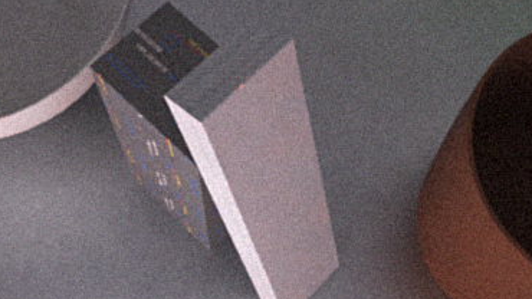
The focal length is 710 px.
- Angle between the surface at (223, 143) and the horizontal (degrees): 73 deg
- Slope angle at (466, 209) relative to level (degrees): 89 deg
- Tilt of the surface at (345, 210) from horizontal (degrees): 0 deg
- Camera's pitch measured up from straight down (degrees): 22 deg
